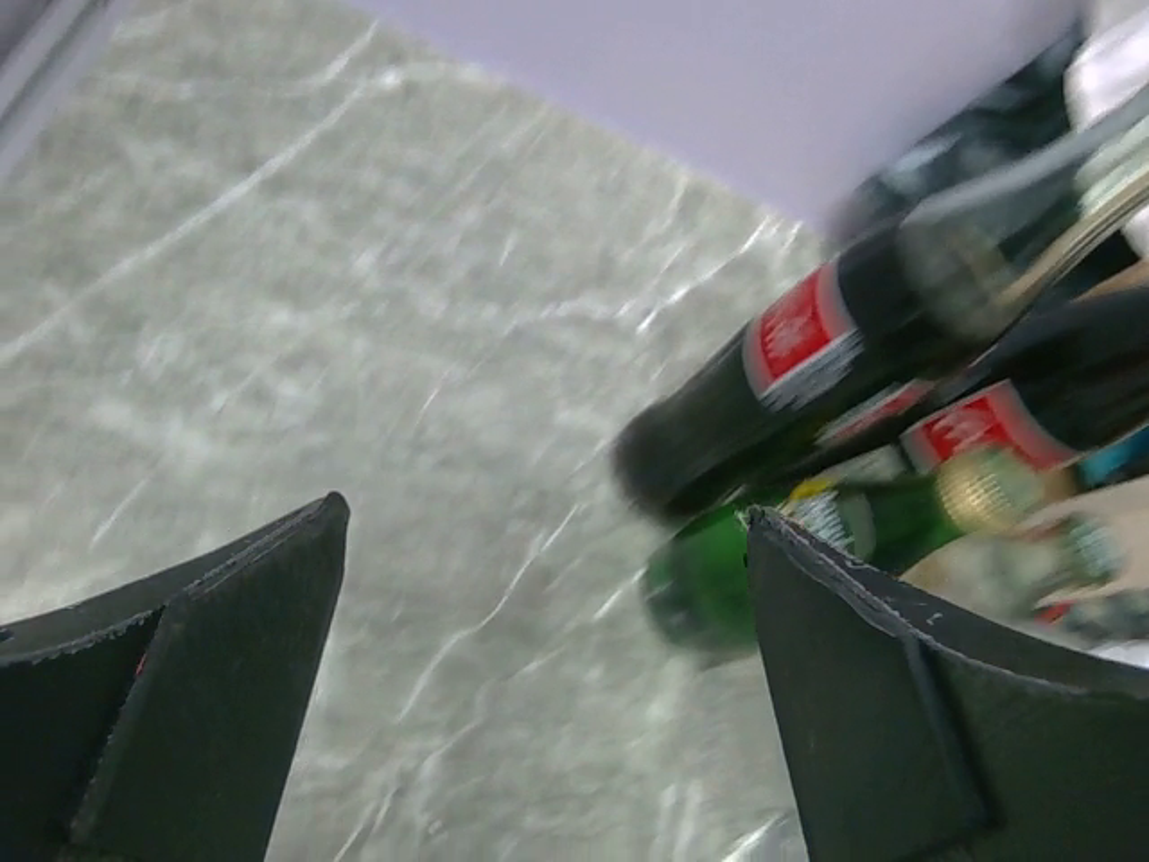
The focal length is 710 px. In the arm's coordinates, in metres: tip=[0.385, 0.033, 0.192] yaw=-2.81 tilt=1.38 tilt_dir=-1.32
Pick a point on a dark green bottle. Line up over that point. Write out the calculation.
Dark green bottle: at (894, 521)
Where the gripper would land: (384, 659)
Error right in the image ≈ 0.144 m
Error up in the image ≈ 0.035 m
Image right, in the arm's axes = (cos(yaw), sin(yaw)) = (cos(-2.81), sin(-2.81)) = (-0.946, -0.326)
Image up, in the arm's axes = (-sin(yaw), cos(yaw)) = (0.326, -0.946)
Move = error right × image right + error up × image up = 0.144 × (-0.946, -0.326) + 0.035 × (0.326, -0.946) = (-0.125, -0.080) m
Target = tip + move = (0.385, 0.033) + (-0.125, -0.080) = (0.260, -0.047) m
Distance to move = √((-0.125)² + (-0.080)²) = 0.148 m
Lined up to begin with (within 0.02 m)? 0.148 ≥ 0.02, so no
